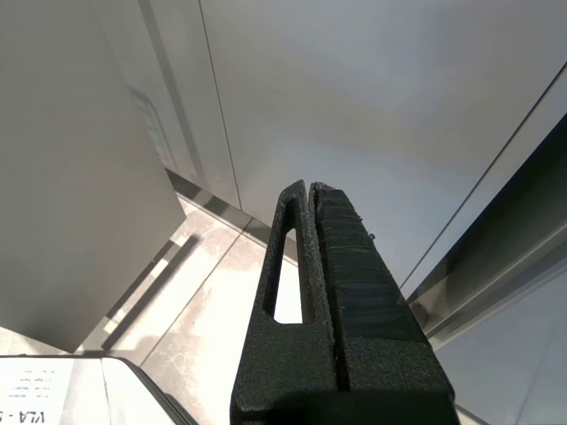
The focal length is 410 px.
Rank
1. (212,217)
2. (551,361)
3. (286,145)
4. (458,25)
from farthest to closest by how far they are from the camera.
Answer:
1. (212,217)
2. (286,145)
3. (551,361)
4. (458,25)

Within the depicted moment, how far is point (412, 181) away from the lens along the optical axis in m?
0.456

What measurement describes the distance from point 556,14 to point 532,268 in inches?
7.85

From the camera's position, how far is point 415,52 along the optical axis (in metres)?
0.323

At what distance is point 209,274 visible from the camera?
848mm

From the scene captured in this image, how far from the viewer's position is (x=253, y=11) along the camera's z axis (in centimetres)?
38.1

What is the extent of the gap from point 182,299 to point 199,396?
0.187 metres

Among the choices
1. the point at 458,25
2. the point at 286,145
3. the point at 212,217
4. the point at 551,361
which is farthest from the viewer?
the point at 212,217

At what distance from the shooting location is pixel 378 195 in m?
0.515

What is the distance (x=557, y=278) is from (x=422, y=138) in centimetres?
16.7

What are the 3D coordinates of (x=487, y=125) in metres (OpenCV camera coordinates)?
(0.171, -0.073, 0.343)

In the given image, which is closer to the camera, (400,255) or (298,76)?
(298,76)

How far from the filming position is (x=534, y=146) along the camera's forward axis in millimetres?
331

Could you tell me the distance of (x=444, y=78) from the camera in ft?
1.080

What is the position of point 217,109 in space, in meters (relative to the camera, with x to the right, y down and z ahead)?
(-0.089, -0.140, 0.554)

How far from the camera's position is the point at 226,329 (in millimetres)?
792

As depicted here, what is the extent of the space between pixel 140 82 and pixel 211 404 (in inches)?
21.82

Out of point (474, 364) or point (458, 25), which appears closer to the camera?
point (458, 25)

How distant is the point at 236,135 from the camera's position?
583 mm

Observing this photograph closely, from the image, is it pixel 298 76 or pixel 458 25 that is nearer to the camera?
pixel 458 25

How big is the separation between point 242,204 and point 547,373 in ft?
1.759

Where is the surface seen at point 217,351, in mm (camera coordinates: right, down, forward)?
(-125, 262, 772)

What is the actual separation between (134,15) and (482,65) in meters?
0.392
